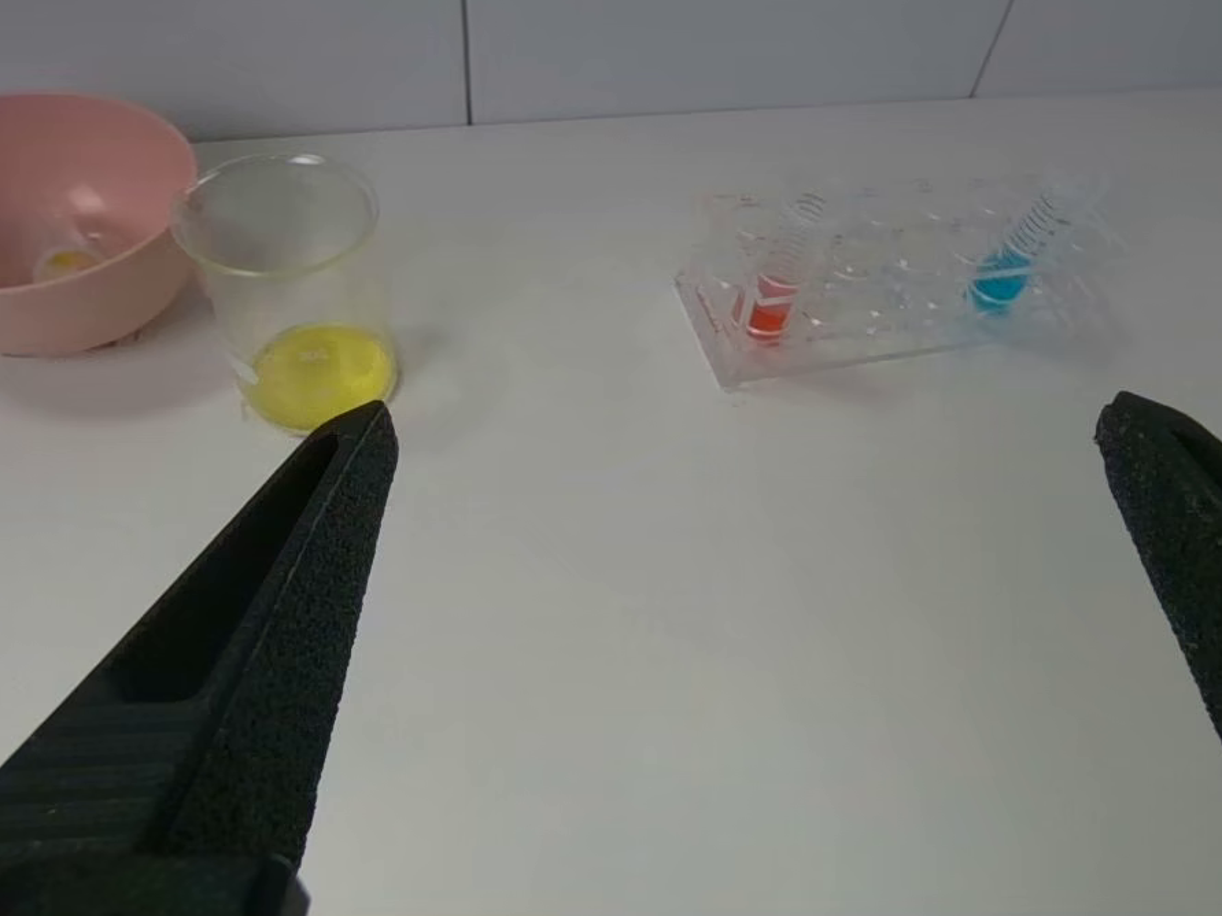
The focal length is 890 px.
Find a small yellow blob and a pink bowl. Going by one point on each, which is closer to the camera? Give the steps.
Small yellow blob: at (322, 368), depth ≈ 40.0 cm
Pink bowl: at (11, 178), depth ≈ 44.7 cm
Compare the depths: 40.0 < 44.7
Closer: small yellow blob
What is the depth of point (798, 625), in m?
0.41
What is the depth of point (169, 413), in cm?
43.3
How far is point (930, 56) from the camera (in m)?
0.66
